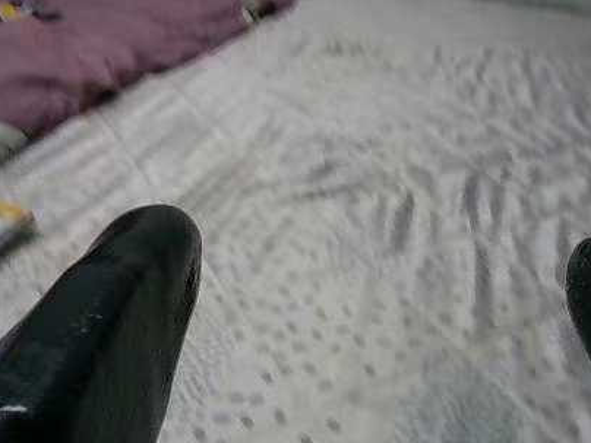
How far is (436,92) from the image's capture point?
72.1 centimetres

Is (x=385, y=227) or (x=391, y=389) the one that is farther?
(x=385, y=227)

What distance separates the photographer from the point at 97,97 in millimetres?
614

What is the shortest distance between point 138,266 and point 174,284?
13mm

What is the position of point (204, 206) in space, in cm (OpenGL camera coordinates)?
(-7.0, 1.1, -46.3)

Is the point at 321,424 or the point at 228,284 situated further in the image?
the point at 228,284

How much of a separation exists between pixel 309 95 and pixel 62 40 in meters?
0.292

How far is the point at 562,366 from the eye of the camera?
1.079 ft

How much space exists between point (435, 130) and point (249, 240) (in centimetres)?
28.8

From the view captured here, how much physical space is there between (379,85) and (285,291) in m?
0.425

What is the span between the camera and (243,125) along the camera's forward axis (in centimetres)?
60.1

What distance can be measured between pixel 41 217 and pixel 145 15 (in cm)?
49.2

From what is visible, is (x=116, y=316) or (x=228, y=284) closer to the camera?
(x=116, y=316)

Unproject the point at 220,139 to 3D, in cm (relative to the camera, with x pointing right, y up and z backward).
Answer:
(-7.1, 7.7, -56.8)

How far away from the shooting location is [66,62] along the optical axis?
0.632 meters

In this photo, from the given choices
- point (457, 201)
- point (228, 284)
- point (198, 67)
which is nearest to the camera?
point (228, 284)

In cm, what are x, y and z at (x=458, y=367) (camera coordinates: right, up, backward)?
(9.1, -8.2, -32.5)

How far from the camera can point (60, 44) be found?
26.97 inches

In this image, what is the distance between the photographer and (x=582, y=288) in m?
0.095

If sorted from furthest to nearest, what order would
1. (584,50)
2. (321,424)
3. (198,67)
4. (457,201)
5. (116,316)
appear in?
(584,50)
(198,67)
(457,201)
(321,424)
(116,316)

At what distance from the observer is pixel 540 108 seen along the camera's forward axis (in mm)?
700

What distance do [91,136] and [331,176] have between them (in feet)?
0.736

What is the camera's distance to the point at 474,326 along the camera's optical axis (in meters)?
0.354
